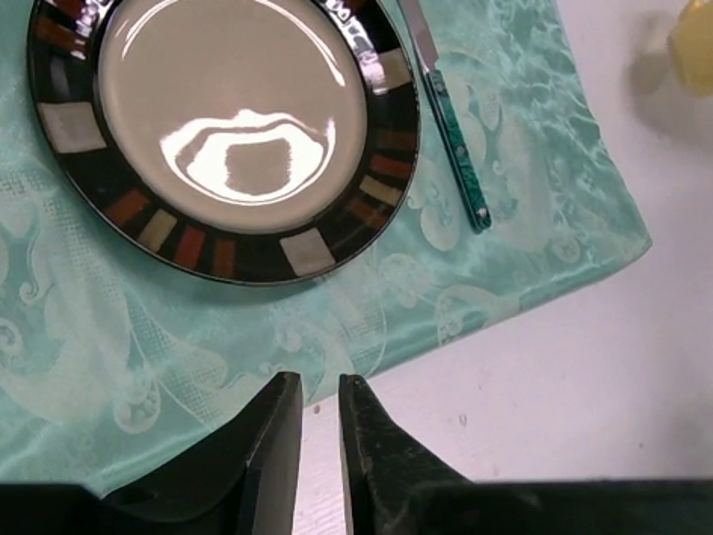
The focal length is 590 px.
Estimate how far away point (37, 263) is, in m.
0.290
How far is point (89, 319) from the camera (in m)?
0.302
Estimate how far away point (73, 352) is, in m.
0.297
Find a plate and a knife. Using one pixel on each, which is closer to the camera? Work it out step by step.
Plate: pixel (225, 98), depth ≈ 33.9 cm
Knife: pixel (428, 55), depth ≈ 40.9 cm
Compare the depths: 33.9 < 40.9
Answer: plate
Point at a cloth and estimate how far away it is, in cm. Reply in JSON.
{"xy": [27, 349], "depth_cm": 28.7}
